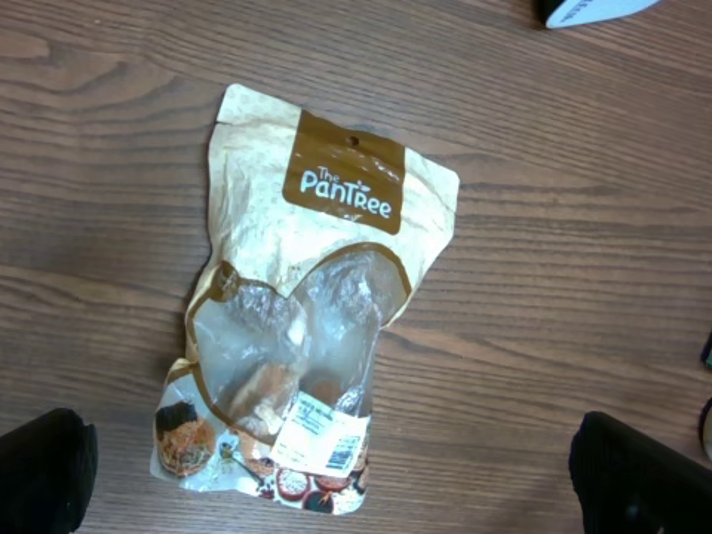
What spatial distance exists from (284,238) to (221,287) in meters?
0.043

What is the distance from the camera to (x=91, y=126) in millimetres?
254

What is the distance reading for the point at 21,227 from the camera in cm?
24.6

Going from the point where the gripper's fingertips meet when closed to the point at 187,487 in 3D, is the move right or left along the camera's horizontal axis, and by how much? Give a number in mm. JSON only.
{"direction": "left", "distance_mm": 80}

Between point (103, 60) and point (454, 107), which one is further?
point (454, 107)

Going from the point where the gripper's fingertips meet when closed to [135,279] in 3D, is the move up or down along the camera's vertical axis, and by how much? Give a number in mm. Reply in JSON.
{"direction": "up", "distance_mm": 27}

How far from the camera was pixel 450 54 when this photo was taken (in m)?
0.316

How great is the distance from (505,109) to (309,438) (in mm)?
245

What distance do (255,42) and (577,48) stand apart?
0.222 meters

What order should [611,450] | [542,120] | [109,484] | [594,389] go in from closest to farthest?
[611,450]
[109,484]
[542,120]
[594,389]

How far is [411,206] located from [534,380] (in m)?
0.158

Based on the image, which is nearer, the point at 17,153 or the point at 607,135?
the point at 17,153

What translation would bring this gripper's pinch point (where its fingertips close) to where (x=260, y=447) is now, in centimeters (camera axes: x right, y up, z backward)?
(-4.4, -6.5, -16.7)

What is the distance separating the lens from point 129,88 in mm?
259

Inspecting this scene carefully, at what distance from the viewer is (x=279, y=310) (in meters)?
0.258

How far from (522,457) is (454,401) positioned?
70mm

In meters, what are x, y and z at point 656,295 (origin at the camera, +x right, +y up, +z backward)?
(0.222, -0.022, -0.374)

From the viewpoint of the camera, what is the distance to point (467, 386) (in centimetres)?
33.1

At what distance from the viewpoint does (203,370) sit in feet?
0.858

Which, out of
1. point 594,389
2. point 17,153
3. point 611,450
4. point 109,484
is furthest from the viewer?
point 594,389

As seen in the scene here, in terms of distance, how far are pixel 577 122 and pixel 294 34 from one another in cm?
20.4

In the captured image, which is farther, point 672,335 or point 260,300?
point 672,335

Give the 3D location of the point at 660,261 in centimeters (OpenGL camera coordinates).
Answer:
(22.5, 0.4, -37.4)

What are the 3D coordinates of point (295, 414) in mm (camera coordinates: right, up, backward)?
(-34, -82, -266)

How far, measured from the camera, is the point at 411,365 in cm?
31.8

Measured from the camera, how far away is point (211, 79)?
0.894 ft

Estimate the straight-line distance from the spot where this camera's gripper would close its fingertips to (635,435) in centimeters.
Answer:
5.7
